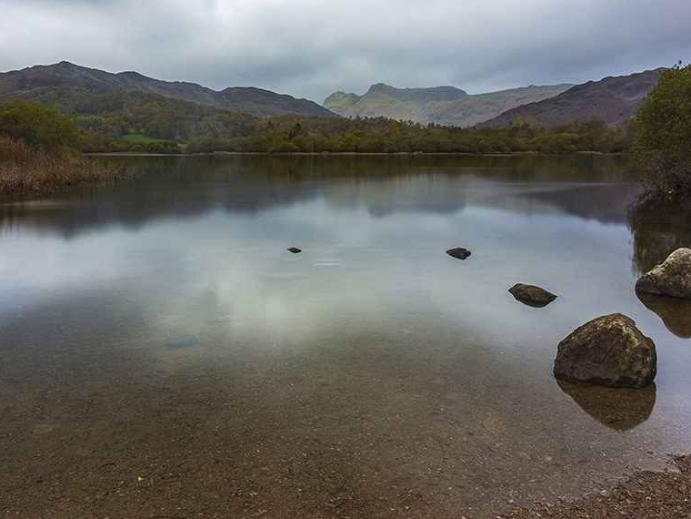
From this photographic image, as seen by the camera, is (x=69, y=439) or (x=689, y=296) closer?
(x=69, y=439)

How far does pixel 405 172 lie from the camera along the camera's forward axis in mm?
56889

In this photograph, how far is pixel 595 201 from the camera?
30.5 m

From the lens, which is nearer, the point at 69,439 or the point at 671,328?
the point at 69,439

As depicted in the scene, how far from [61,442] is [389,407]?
3.29 meters

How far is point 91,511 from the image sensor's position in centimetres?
416

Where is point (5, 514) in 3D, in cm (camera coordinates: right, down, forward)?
(-254, 185, 406)

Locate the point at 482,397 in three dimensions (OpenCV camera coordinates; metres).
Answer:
(1.49, 1.48, 6.49)

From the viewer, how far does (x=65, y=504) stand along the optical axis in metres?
4.21

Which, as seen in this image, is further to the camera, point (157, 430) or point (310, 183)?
point (310, 183)

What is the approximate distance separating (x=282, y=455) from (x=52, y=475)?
1938mm

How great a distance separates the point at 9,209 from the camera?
71.8 ft

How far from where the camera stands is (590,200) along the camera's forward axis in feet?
102

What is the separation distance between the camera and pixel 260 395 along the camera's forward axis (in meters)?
6.32

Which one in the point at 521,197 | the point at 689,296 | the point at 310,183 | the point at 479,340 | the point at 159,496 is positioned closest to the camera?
the point at 159,496

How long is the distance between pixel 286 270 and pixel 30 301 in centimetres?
547

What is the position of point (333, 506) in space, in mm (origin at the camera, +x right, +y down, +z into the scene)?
(-129, 1815, 4376)

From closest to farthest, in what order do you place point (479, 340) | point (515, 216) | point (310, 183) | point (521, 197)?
point (479, 340) → point (515, 216) → point (521, 197) → point (310, 183)

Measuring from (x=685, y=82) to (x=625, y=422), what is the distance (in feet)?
106

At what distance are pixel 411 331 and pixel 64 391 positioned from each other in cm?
494

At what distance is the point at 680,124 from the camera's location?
1190 inches

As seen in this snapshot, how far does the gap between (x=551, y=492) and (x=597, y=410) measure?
1949 mm

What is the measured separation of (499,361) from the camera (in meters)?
7.66
